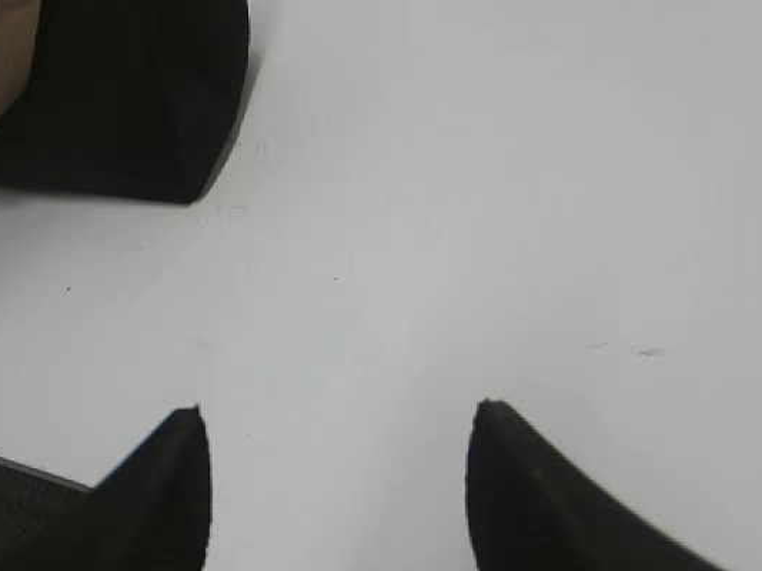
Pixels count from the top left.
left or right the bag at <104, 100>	Left.
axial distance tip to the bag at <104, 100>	30.7 centimetres.
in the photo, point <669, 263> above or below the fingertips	Above.
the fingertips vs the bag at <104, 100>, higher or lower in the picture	Lower.
